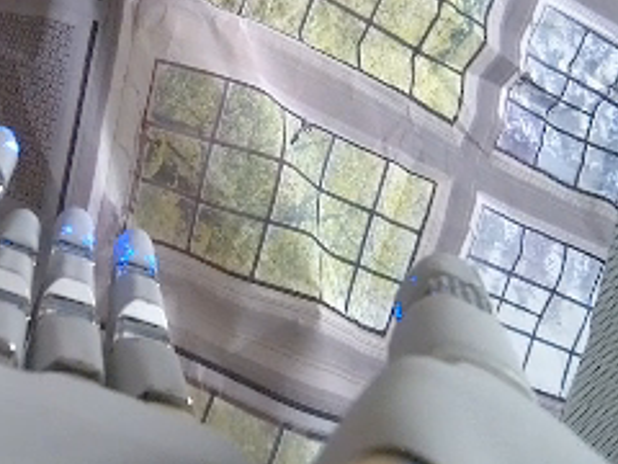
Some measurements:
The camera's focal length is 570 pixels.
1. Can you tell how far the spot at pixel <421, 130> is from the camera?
The depth of the spot at pixel <421, 130> is 682 millimetres.
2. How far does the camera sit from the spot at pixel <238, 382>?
The camera depth at the spot at pixel <238, 382> is 568 millimetres.
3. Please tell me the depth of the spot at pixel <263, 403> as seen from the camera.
The estimated depth of the spot at pixel <263, 403> from the camera is 563 millimetres.
